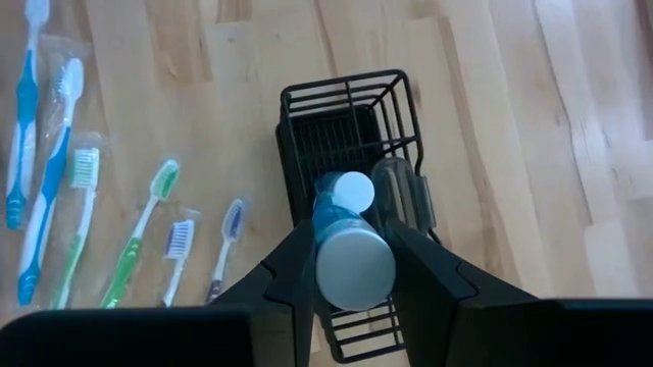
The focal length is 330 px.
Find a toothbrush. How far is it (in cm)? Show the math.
Position in the image: (68, 87)
Edge pixels: (20, 303), (75, 58)
Size in pixels = √((75 - 20)² + (303 - 58)²) = 251 px
True size ≈ 18.5 cm
Depth = focal length × true size / size in pixels = 330 × 18.5 / 251 = 24.3 cm
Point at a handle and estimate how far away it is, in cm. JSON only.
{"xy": [126, 266], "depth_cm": 25.3}
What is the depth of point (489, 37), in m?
0.310
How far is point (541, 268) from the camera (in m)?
0.304
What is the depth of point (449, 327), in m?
0.063
